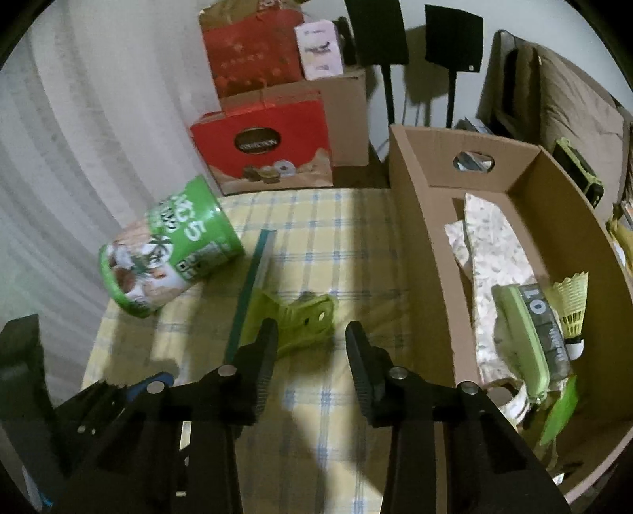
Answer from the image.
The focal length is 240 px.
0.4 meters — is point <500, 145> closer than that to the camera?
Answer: Yes
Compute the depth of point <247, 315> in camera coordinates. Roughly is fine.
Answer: About 0.22 meters.
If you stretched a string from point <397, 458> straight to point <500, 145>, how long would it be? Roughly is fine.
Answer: Straight line: 0.34 meters.
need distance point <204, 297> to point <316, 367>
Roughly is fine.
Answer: 0.14 meters or so.
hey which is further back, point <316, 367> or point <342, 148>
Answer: Farther: point <342, 148>
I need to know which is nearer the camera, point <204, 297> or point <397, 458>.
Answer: Point <397, 458> sits closer.
